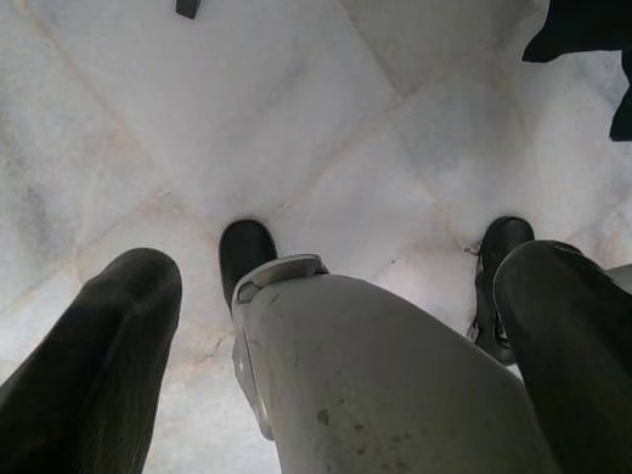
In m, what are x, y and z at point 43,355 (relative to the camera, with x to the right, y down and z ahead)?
(-0.035, 0.015, 0.062)

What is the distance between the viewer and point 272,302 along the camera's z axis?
19.5cm

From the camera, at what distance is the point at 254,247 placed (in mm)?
563

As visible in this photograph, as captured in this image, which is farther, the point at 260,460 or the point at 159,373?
the point at 260,460

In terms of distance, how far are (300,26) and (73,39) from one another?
25.0 centimetres

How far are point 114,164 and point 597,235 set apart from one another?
61.1cm

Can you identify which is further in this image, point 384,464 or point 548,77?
point 548,77

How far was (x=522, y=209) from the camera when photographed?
0.628m

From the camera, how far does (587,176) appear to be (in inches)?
25.01

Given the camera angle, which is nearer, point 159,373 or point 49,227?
point 159,373

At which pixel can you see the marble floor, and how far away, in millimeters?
(69, 141), 544 millimeters

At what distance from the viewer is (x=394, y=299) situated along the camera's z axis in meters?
0.159

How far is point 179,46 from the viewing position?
0.544 metres

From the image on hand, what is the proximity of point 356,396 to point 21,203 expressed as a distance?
560 mm

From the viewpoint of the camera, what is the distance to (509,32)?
59.6 centimetres

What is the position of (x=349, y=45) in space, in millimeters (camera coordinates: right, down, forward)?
(38, -222, 572)

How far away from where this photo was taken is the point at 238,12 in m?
0.549

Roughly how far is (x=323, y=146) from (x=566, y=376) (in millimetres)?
523
